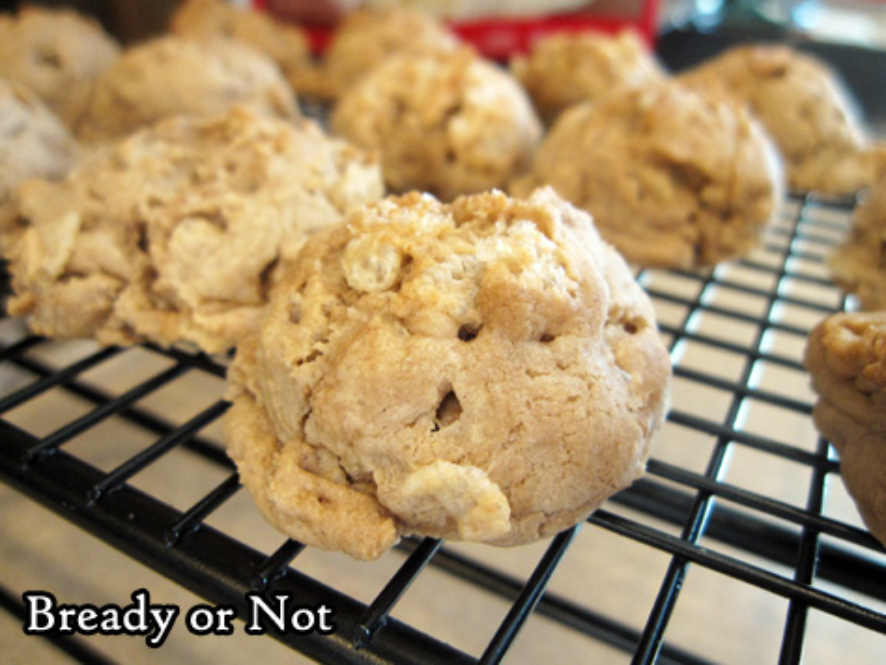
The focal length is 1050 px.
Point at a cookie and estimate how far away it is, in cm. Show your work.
Position in the image: (447, 376)
Edge pixels: (230, 439), (653, 320)
Apparent size = √((653 − 230)² + (439 − 320)²) = 439 px
Actual size ≈ 5.5 cm
Distance from the camera = focal length × actual size ÷ apparent size = 1050 × 5.5 ÷ 439 = 13.2 cm
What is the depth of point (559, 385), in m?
0.13
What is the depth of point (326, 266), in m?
0.14
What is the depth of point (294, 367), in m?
0.14
